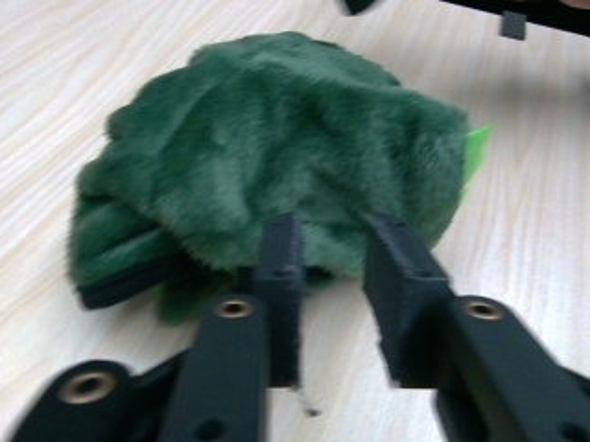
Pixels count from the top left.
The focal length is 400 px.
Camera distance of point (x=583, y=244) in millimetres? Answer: 210
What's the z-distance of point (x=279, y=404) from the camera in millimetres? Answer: 155
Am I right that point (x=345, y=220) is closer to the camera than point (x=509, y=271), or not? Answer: yep
